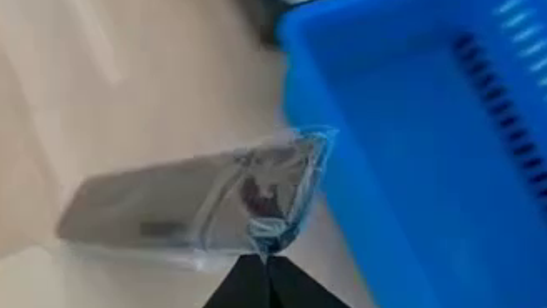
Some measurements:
How much distance lies between the surface at <297, 303> and the slim grey sachet at pixel <185, 208>, point to point in inches? Number only.
2.4
How much distance lies between the surface at <124, 87> and the surface at <27, 24>, point to point in inches? Number only.
2.0
How much distance lies between the surface at <349, 9> and the surface at <87, 177>, point to point in inches? Number only.
4.7
